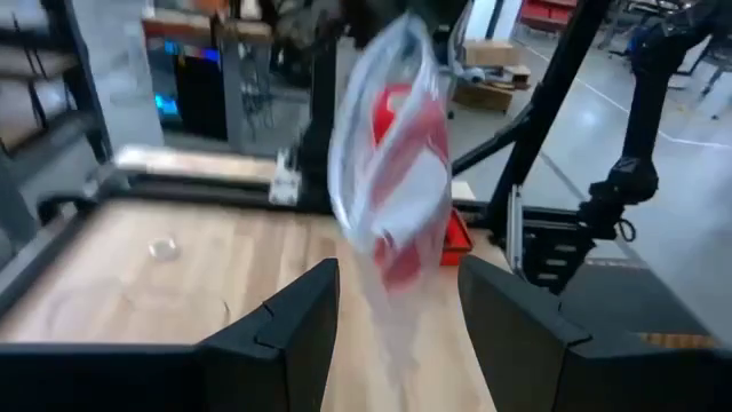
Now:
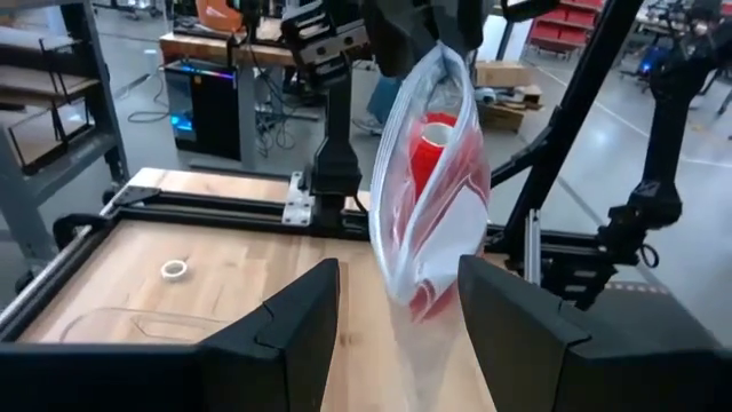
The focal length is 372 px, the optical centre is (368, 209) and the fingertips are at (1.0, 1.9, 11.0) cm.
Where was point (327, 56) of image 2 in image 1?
[303, 29]
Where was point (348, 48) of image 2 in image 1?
[323, 21]
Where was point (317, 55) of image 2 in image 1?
[293, 28]
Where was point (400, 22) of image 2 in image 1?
out of view
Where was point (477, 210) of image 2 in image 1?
[437, 169]
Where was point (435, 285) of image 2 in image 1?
[394, 237]
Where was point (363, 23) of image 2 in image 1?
out of view
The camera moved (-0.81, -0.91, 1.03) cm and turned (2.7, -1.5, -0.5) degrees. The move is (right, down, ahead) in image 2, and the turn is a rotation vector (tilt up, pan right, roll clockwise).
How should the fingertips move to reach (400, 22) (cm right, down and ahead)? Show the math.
Match in image 1: out of view, so can't triangulate
Estimated depth ≈ 21.2 cm
Right of the camera = (x − centre x) × depth / focal length = (400 − 368) × 21.2 / 372 = 1.8 cm
Down from the camera = (y − centre y) × depth / focal length = (22 − 209) × 21.2 / 372 = -10.7 cm
Offset = (right, down, depth) − fingertips = (1.8, -10.7, 21.2) − (1.0, 1.9, 11.0) = (0.8, -12.6, 10.2) cm
If I closed now, would that point be between the fingertips? no
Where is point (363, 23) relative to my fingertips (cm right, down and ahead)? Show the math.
Match in image 1: out of view, so can't triangulate
Estimated depth ≈ 24.4 cm
Right of the camera = (x − centre x) × depth / focal length = (363 − 368) × 24.4 / 372 = -0.3 cm
Down from the camera = (y − centre y) × depth / focal length = (23 − 209) × 24.4 / 372 = -12.2 cm
Offset = (right, down, depth) − fingertips = (-0.3, -12.2, 24.4) − (1.0, 1.9, 11.0) = (-1.3, -14.1, 13.4) cm
If I closed now, would that point be between the fingertips? no
